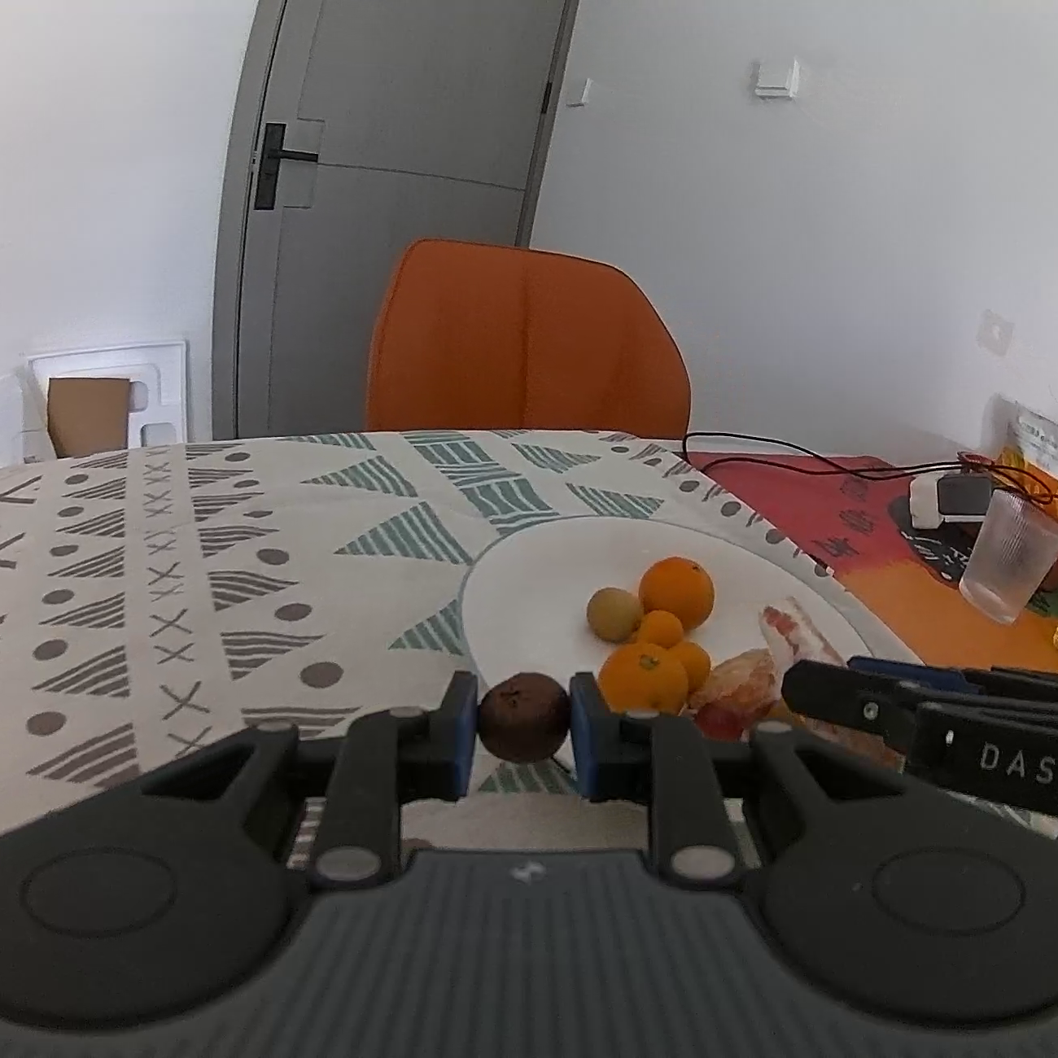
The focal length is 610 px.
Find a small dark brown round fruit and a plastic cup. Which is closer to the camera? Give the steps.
Small dark brown round fruit: pixel (526, 710), depth ≈ 12.7 cm
Plastic cup: pixel (1019, 541), depth ≈ 39.3 cm
Compare the depths: 12.7 < 39.3
Answer: small dark brown round fruit
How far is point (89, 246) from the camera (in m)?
1.084
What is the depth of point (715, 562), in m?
0.336
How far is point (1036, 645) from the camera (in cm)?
39.7
